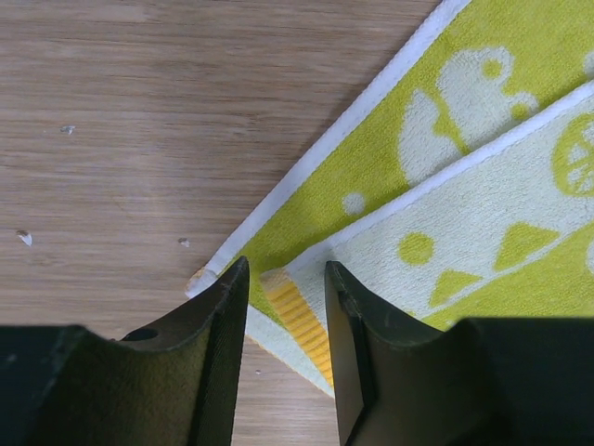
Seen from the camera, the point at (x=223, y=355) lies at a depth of 9.2 cm.
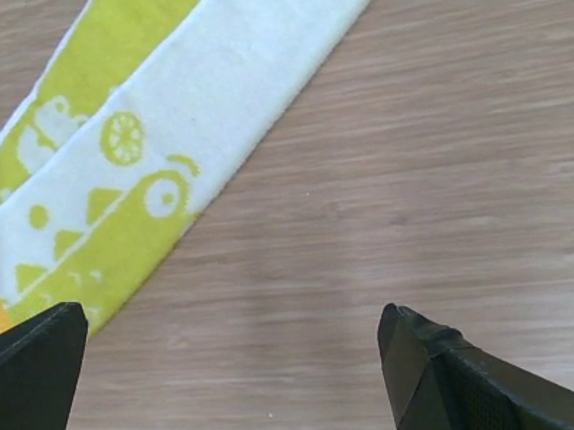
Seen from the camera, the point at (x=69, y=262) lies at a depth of 32.9 cm.
